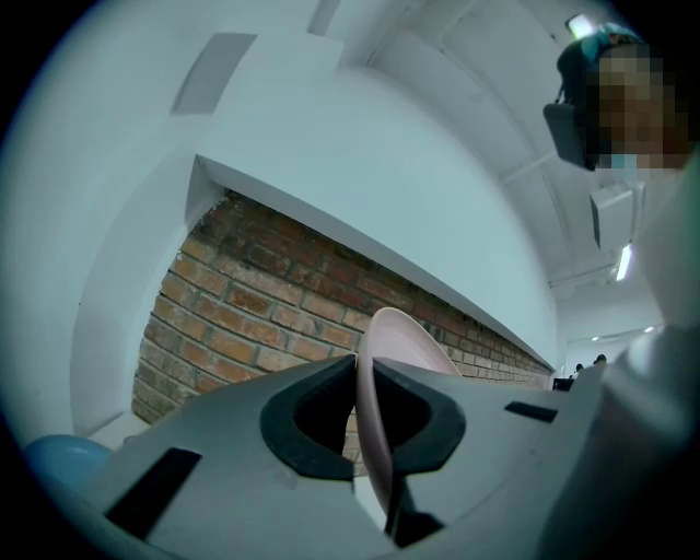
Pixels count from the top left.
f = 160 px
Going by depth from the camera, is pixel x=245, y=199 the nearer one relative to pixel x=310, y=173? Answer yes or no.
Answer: No
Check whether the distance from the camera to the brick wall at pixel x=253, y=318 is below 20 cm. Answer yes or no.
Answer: No
